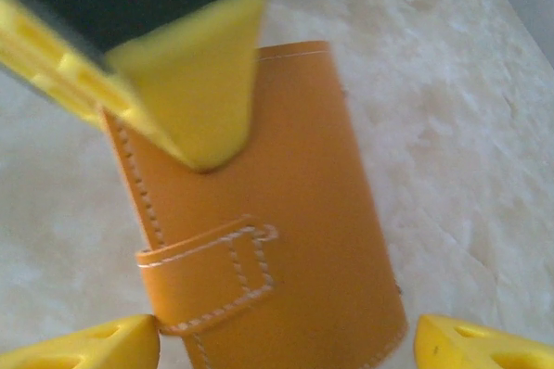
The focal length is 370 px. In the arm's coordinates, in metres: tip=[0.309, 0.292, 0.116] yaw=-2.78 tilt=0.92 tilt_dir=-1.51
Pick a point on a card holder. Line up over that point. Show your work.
Card holder: at (268, 248)
Spot straight below the gripper: (280, 334)
Error right in the image: about -0.007 m
Error up in the image: about 0.021 m
Image right, in the arm's axes = (cos(yaw), sin(yaw)) = (cos(-2.78), sin(-2.78)) = (-0.935, -0.354)
Image up, in the arm's axes = (-sin(yaw), cos(yaw)) = (0.354, -0.935)
Move = error right * image right + error up * image up = -0.007 * (-0.935, -0.354) + 0.021 * (0.354, -0.935) = (0.014, -0.017) m
New position = tip + move = (0.309, 0.292) + (0.014, -0.017) = (0.323, 0.275) m
Distance to move = sqrt(0.014^2 + (-0.017)^2) = 0.022 m
Lined up to begin with (within 0.02 m)? 0.022 >= 0.02, so no
